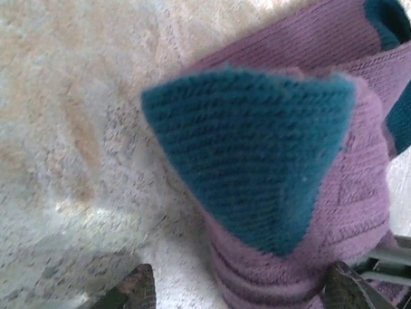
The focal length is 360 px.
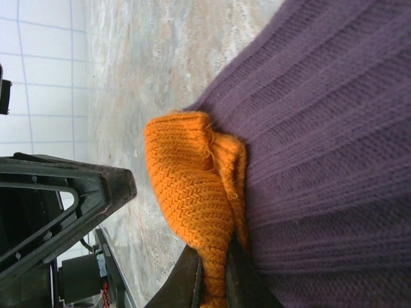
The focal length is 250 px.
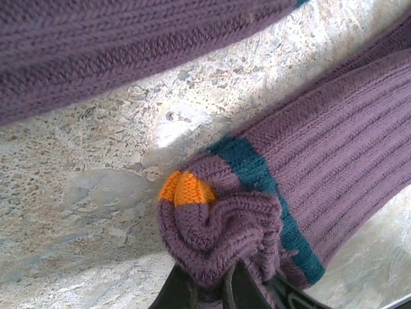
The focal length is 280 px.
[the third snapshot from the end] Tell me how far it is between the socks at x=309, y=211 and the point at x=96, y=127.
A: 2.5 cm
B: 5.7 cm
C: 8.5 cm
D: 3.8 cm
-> B: 5.7 cm
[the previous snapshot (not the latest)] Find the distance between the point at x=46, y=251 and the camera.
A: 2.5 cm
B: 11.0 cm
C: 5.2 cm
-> B: 11.0 cm
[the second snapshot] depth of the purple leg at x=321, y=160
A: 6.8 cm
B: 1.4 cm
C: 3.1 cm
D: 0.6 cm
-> A: 6.8 cm
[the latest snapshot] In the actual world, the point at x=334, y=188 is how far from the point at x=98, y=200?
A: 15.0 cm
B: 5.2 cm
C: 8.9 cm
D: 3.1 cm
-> C: 8.9 cm
